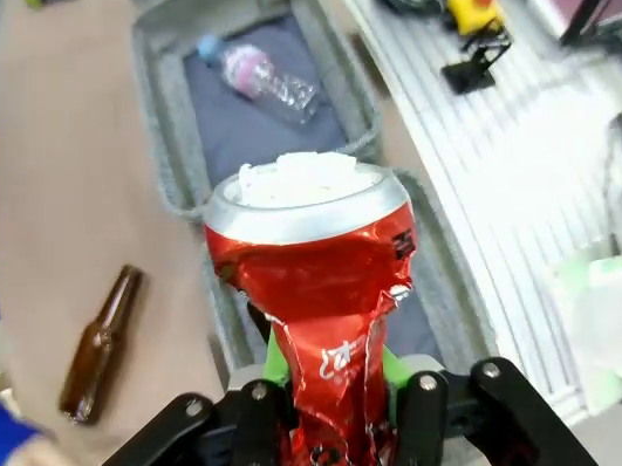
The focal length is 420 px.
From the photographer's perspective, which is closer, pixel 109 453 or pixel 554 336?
pixel 109 453

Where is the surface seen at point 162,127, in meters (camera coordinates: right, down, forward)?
(-0.164, -0.117, 0.440)

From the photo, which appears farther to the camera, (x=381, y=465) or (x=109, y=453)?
(x=109, y=453)

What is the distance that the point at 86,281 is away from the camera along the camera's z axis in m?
0.473

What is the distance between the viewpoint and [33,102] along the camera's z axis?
0.552 meters

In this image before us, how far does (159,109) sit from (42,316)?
0.307m

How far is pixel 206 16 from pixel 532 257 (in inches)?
22.02

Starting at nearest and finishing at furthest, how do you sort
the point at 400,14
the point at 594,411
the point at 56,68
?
the point at 594,411, the point at 56,68, the point at 400,14

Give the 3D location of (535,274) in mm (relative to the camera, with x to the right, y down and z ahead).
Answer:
(321, 60, 548)

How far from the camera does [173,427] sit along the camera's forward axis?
0.317 ft

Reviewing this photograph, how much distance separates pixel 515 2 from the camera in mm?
656

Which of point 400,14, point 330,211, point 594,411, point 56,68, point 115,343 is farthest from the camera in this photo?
point 400,14

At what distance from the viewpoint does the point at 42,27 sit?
1.944ft

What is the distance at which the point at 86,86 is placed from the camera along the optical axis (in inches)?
21.39

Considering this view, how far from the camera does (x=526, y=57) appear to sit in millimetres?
630

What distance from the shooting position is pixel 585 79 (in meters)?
0.610

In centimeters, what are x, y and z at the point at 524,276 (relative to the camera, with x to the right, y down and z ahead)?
(30.2, 6.3, 54.9)

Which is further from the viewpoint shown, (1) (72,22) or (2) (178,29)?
(1) (72,22)

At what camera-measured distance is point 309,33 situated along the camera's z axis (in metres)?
0.490

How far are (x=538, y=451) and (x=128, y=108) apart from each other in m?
0.579

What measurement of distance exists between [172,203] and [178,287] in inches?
4.37

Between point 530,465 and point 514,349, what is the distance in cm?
51.6

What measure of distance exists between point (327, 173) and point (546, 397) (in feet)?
1.883
